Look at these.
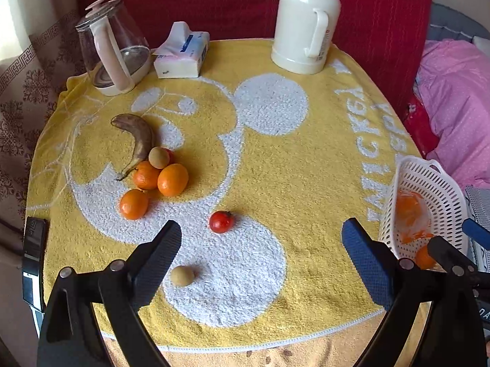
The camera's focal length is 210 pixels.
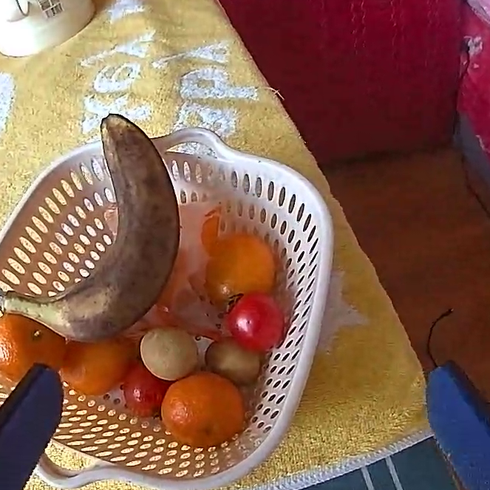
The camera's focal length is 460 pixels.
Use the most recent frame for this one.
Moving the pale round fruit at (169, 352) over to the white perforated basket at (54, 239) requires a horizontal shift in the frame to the left.
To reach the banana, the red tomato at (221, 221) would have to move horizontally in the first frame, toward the left.
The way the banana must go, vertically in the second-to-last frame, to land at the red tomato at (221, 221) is down.
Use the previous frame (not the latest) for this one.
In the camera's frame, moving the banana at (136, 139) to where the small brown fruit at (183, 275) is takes 0.104 m to the right, 0.161 m down and 0.081 m back.
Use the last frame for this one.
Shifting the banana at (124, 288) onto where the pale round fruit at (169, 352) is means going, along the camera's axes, 0.018 m to the right, 0.032 m down and 0.013 m forward.
